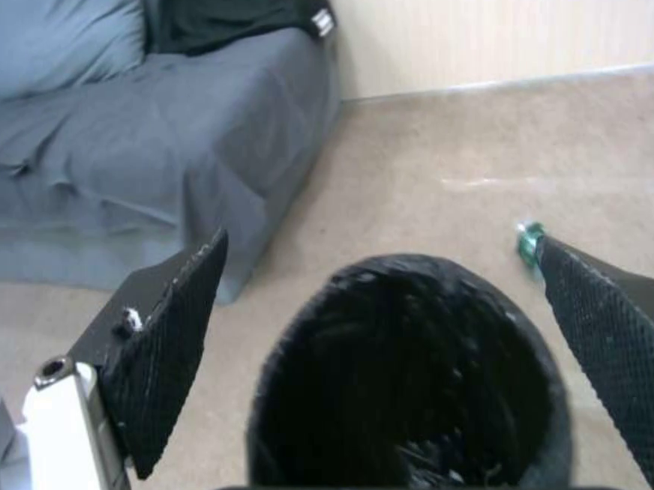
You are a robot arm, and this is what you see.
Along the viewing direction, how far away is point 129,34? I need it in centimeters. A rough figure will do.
117 cm

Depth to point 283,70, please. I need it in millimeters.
894 mm

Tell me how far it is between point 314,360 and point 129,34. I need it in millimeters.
1158 mm

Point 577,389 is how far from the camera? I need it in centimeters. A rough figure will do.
51 cm

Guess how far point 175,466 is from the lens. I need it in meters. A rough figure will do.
0.62 m

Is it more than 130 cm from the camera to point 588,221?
No

